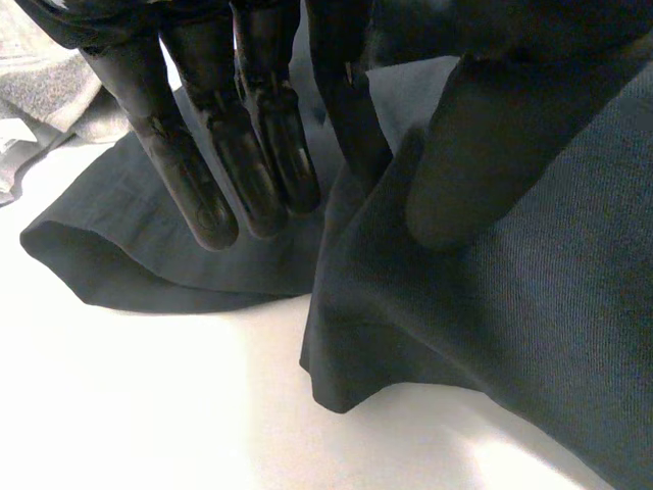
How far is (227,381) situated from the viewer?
21.8cm

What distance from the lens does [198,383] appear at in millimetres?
221

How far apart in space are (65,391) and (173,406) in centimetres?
6.9

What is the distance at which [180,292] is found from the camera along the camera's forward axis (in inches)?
9.88

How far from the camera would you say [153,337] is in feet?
0.79

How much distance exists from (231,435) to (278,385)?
0.03 m

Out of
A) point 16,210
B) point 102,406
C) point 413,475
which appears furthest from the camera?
point 16,210

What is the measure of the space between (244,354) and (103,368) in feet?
0.28

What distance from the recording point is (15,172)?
384mm

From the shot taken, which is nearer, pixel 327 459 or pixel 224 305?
pixel 327 459

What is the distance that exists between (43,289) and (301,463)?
0.710ft

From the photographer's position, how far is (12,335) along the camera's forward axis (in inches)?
10.03

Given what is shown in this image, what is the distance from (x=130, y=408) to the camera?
217 millimetres

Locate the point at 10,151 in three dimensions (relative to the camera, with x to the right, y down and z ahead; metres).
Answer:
(-0.303, -0.093, 0.379)

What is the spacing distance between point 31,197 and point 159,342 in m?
0.23

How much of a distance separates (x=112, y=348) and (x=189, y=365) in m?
0.05

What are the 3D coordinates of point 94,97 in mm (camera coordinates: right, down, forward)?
(-226, -147, 385)

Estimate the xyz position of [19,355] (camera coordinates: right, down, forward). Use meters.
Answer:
(-0.190, 0.066, 0.245)

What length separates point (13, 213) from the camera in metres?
0.35

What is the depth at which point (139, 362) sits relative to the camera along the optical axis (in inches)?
9.16

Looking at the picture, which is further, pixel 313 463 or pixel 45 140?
pixel 45 140

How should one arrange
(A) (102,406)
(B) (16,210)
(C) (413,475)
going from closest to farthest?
(C) (413,475) → (A) (102,406) → (B) (16,210)

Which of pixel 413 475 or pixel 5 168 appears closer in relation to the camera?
pixel 413 475
